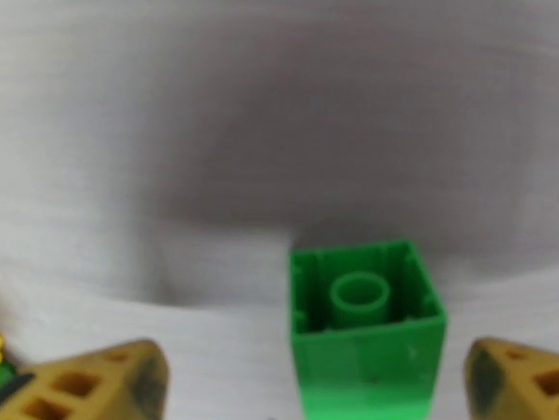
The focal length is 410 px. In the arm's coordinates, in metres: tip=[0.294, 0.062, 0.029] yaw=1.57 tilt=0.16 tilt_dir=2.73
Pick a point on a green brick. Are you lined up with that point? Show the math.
Green brick: at (367, 320)
Going straight down, the gripper lands at: (331, 366)
Error right in the picture ~ 0.007 m
Error up in the picture ~ 0.020 m
Picture right, in the arm's axes = (cos(yaw), sin(yaw)) = (cos(1.57), sin(1.57)) = (0.001, 1.000)
Picture up, in the arm's axes = (-sin(yaw), cos(yaw)) = (-1.000, 0.001)
Move = error right * picture right + error up * picture up = 0.007 * (0.001, 1.000) + 0.020 * (-1.000, 0.001) = (-0.020, 0.007) m
Target = tip + move = (0.294, 0.062) + (-0.020, 0.007) = (0.274, 0.069) m
Distance to move = sqrt((-0.020)**2 + 0.007**2) = 0.021 m
Lined up (within 0.02 m)? 0.021 >= 0.02, so no
